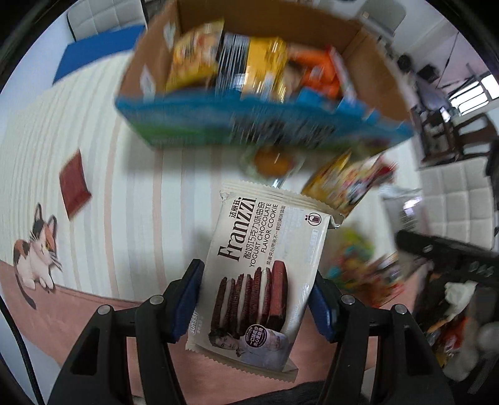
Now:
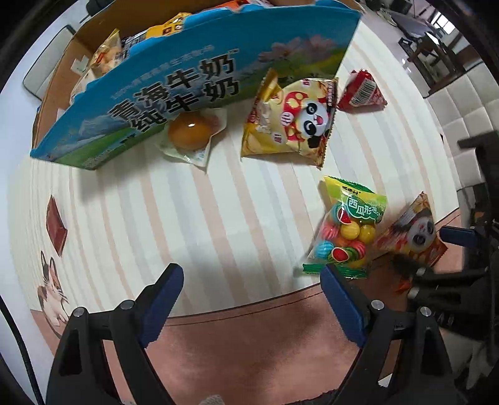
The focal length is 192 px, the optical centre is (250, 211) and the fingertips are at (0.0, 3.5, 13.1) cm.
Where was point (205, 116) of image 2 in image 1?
[286, 152]
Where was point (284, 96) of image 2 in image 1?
[348, 172]
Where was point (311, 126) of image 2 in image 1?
[352, 195]
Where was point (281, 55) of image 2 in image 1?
[353, 139]
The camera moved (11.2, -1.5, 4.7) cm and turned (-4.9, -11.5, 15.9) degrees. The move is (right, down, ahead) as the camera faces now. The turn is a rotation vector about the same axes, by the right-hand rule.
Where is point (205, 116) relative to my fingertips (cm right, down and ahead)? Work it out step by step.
Match in image 1: (286, 152)
Lens distortion: large, but it has little effect on this depth
Without the rotation = (286, 152) rotated by (4.9, 11.5, -15.9) degrees = (307, 116)
Parallax in x = 307 - 205 = 102 px
Pixels from centre = 307 - 250 = 57 px
Depth = (focal length · move right - pixels from centre · move ahead) / parallax = (192 · 11.2 - 57 · 4.7) / 102 = (2150.4 - 267.9) / 102 = 1882.5 / 102 = 18.5 cm
Right of the camera ≈ -4.8 cm
Down from the camera ≈ -10.3 cm
Offset = (right, down, depth) - fingertips = (-4.8, -10.3, 18.5) - (0.0, 3.5, 13.1) = (-4.8, -13.8, 5.4) cm
Between the fingers? no
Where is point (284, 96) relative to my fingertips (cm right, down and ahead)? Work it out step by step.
Match in image 1: (348, 172)
Lens distortion: too large to triangulate
Estimated depth ≈ 13.6 cm
Right of the camera ≈ 2.8 cm
Down from the camera ≈ -9.4 cm
Offset = (right, down, depth) - fingertips = (2.8, -9.4, 13.6) - (0.0, 3.5, 13.1) = (2.8, -12.9, 0.5) cm
Between the fingers? no
